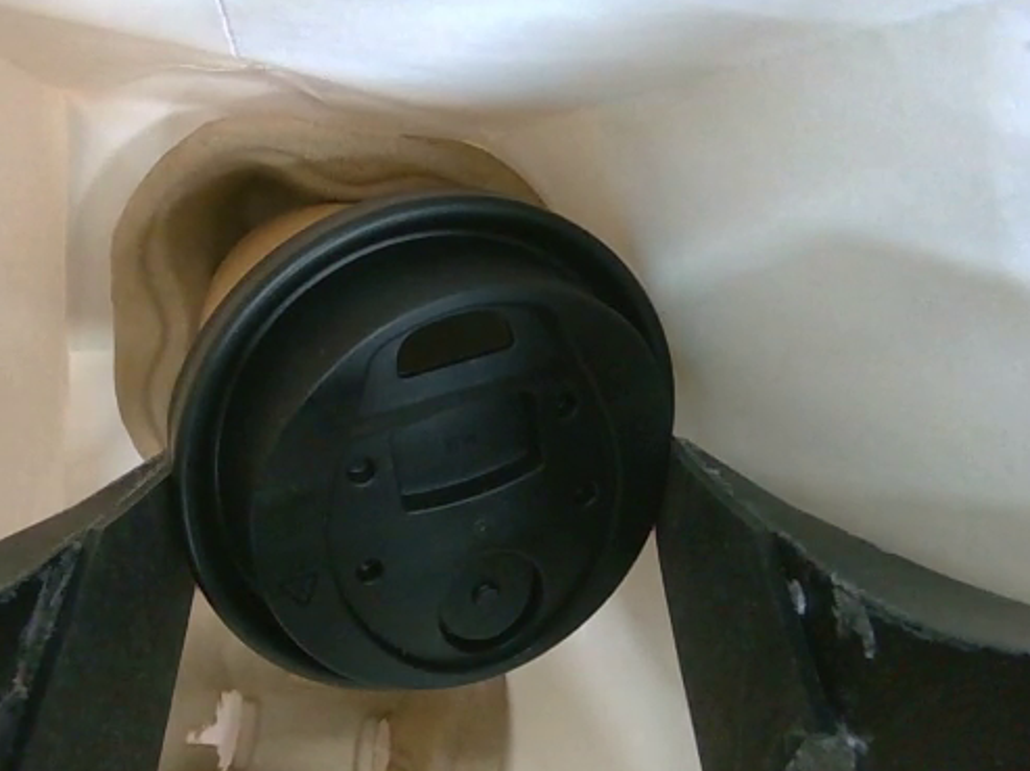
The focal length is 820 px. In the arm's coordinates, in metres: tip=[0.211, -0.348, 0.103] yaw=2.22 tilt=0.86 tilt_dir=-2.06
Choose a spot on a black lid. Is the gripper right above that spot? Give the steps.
Black lid: at (423, 408)
Spot straight below the gripper: (433, 460)
Offset right in the picture: about 0.013 m
Offset up in the picture: about 0.015 m
Picture right, in the arm's axes = (cos(yaw), sin(yaw)) = (cos(2.22), sin(2.22)) = (-0.605, 0.797)
Picture up, in the arm's axes = (-sin(yaw), cos(yaw)) = (-0.797, -0.605)
Move = offset right * picture right + offset up * picture up = 0.013 * (-0.605, 0.797) + 0.015 * (-0.797, -0.605) = (-0.020, 0.001) m
New position = tip + move = (0.211, -0.348) + (-0.020, 0.001) = (0.191, -0.347) m
Length of the move = sqrt((-0.020)^2 + 0.001^2) = 0.02002 m
Lined up (within 0.02 m)? 0.02002 >= 0.02, so no
